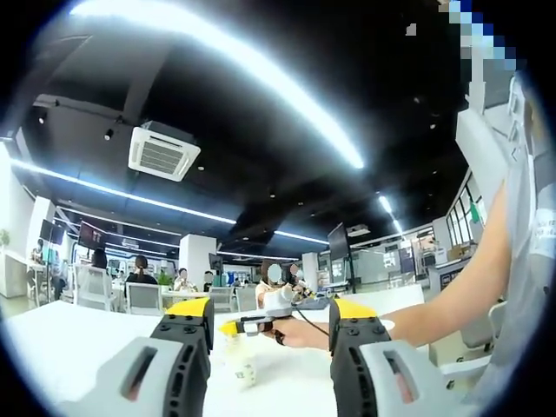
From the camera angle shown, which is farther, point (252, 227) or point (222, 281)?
point (252, 227)

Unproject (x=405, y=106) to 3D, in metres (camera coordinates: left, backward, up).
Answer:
(-1.701, -1.609, 1.478)

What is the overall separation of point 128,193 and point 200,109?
2600 mm

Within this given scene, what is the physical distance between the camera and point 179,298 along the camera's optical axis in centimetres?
229.4

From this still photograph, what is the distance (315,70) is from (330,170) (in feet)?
6.043

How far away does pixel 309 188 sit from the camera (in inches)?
137.30

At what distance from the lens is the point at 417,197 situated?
3953 mm

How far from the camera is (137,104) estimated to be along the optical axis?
1356 millimetres

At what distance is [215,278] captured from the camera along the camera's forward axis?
366.1 centimetres

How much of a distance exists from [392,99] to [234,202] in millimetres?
3446

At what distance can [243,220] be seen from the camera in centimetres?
470.7

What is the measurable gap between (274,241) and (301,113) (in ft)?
15.137

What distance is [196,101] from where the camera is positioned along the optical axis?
158.2 cm

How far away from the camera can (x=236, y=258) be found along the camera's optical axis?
6.377m

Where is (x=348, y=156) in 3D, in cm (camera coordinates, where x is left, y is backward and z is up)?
(-112.8, -256.4, 96.0)

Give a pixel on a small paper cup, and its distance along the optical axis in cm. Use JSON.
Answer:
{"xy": [244, 372], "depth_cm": 24.9}

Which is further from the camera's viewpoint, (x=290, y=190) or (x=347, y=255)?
(x=290, y=190)

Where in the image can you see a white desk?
[60,334]

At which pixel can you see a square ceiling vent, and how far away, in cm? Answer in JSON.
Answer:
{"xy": [163, 154], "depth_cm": 194.6}

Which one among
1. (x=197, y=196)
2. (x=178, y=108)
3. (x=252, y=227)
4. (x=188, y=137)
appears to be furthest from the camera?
(x=252, y=227)
